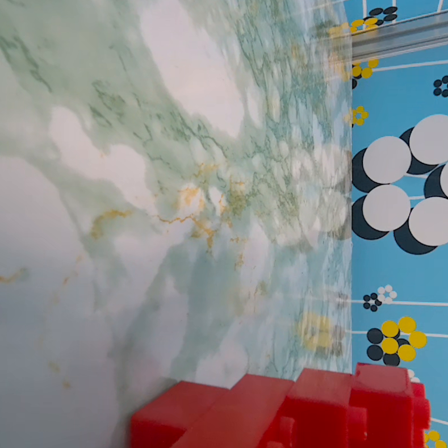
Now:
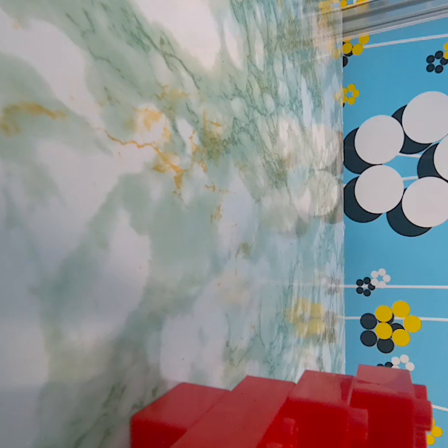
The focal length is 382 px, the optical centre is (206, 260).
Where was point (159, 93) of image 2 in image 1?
[197, 172]
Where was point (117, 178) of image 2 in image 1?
[166, 251]
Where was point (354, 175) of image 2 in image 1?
[362, 193]
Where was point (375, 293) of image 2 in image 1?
[382, 308]
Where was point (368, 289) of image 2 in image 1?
[374, 304]
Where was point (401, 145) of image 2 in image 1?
[408, 166]
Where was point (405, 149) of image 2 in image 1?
[412, 170]
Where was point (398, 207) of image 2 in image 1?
[405, 226]
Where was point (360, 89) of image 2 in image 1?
[368, 111]
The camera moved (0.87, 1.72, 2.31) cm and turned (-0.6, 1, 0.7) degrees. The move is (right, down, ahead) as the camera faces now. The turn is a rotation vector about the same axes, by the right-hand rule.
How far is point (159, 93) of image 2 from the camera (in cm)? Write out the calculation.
Same point in image 1: (197, 172)
Lens distortion: small, but non-square pixels can throw off triangulation
Estimated depth ~ 12.5 cm
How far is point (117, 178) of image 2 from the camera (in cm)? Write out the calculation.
Same point in image 1: (166, 251)
Lens distortion: small, but non-square pixels can throw off triangulation
Estimated depth ~ 10.5 cm
